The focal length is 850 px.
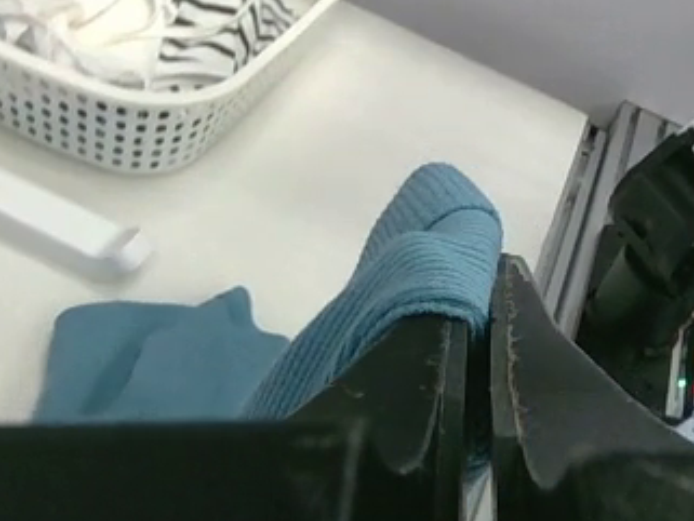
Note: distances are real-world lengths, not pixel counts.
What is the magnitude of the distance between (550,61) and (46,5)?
1.531 feet

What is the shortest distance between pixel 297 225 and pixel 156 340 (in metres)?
0.149

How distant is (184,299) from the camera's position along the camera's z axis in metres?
0.518

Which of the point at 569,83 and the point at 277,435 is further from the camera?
the point at 569,83

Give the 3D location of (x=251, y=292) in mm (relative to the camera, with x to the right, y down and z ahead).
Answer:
(-56, 19, 534)

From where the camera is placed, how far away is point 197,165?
1.961ft

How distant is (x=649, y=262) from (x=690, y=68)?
353 mm

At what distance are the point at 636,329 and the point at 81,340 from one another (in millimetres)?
337

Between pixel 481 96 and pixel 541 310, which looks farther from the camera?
pixel 481 96

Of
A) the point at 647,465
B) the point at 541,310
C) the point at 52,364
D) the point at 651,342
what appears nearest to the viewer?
the point at 647,465

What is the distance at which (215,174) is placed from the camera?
0.597 metres

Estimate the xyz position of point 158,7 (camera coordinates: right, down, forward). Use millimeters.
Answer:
(-132, -180, 606)

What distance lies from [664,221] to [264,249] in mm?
252

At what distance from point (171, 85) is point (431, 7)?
1.085 feet

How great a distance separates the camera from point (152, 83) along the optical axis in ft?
1.928

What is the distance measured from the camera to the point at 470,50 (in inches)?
33.02

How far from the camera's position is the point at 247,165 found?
0.610m

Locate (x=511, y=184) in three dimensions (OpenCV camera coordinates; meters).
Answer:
(0.134, -0.062, 0.678)

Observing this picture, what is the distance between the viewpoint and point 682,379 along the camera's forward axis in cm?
56.4

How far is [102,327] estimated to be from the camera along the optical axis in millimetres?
476

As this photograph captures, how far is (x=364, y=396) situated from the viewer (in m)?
0.088

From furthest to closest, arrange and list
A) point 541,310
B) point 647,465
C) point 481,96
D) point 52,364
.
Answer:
point 481,96 > point 52,364 > point 541,310 > point 647,465

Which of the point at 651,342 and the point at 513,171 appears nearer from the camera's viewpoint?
the point at 651,342
